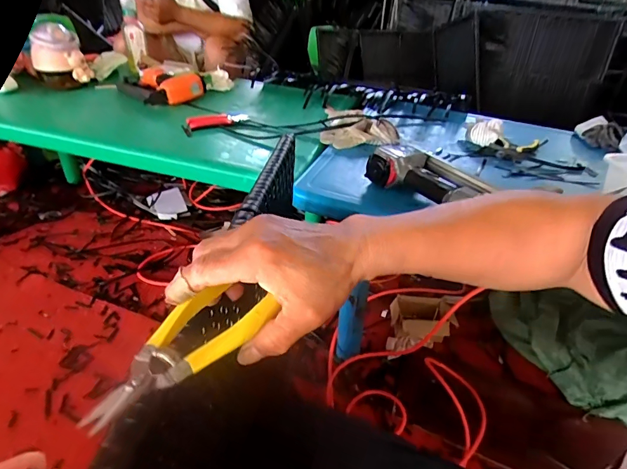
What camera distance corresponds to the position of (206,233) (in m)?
1.384

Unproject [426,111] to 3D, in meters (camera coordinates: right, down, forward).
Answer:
(0.287, -0.311, 1.024)

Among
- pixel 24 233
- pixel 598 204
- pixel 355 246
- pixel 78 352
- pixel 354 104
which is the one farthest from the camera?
pixel 24 233

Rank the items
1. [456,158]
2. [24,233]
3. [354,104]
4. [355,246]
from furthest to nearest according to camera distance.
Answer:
1. [24,233]
2. [354,104]
3. [456,158]
4. [355,246]

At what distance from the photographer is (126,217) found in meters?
1.424

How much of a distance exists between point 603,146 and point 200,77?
0.997 meters

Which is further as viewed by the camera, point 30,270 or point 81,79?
point 30,270

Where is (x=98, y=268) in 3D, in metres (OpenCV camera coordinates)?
(-0.663, 0.105, 1.250)

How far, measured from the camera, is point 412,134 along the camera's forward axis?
954mm

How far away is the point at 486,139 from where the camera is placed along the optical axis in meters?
0.881

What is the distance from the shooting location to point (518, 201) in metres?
0.314

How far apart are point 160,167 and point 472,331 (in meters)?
0.880

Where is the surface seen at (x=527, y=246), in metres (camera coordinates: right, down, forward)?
(0.157, 0.009, 0.297)

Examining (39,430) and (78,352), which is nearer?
(39,430)

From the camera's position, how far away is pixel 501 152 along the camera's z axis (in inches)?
33.14

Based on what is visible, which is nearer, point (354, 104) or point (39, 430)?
point (39, 430)

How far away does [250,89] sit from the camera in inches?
45.67

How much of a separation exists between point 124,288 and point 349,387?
0.693 m

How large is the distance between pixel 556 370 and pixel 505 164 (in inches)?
21.16

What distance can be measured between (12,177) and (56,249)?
443 millimetres

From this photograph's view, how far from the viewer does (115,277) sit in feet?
3.965

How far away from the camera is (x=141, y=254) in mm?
1304

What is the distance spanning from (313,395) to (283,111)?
0.698m
